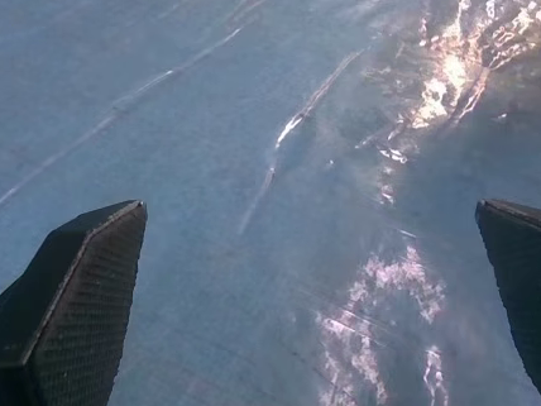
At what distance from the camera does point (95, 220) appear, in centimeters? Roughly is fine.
The depth is 8cm.

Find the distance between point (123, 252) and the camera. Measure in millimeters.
Maybe 90mm.

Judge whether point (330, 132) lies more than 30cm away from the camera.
no

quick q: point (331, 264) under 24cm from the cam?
yes

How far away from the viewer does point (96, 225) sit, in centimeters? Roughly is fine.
That's 8cm.

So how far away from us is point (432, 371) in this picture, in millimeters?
145mm or so.

